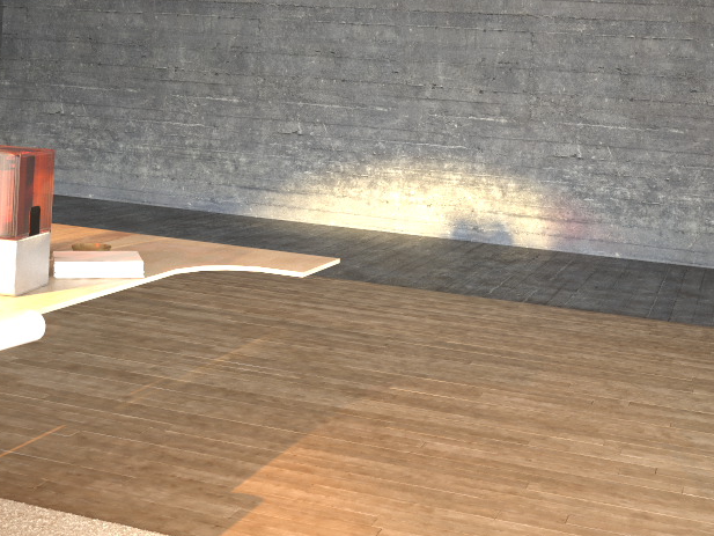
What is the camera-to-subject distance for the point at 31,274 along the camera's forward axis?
3450 millimetres

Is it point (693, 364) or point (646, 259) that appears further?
point (646, 259)

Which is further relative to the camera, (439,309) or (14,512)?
(439,309)

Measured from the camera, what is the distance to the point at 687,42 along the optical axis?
30.5 feet

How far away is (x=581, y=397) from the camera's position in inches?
201

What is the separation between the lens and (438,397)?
5.01 metres

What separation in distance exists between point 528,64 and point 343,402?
5920mm

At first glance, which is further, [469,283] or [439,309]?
[469,283]

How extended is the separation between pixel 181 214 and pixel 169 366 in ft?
19.5

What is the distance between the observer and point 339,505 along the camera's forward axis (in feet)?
12.3

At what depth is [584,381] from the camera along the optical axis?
17.7ft

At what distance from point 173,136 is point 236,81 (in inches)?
39.2

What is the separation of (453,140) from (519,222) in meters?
1.07

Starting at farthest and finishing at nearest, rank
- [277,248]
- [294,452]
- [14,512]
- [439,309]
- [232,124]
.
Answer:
[232,124] > [277,248] > [439,309] > [294,452] > [14,512]

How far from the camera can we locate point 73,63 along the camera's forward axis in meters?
11.8

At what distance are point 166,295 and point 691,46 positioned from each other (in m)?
5.51

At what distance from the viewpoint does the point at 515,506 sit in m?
3.80

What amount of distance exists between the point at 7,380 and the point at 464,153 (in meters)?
6.18

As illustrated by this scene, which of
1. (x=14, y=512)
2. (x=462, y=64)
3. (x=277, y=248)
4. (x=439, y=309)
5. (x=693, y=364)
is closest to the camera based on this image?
(x=14, y=512)

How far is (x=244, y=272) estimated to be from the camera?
7.76m

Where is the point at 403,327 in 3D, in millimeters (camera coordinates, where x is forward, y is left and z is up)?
(6347, -286, -354)

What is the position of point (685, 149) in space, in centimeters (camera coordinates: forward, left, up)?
(947, -312, 110)

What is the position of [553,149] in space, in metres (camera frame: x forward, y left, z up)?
(9.93, -1.94, 1.15)
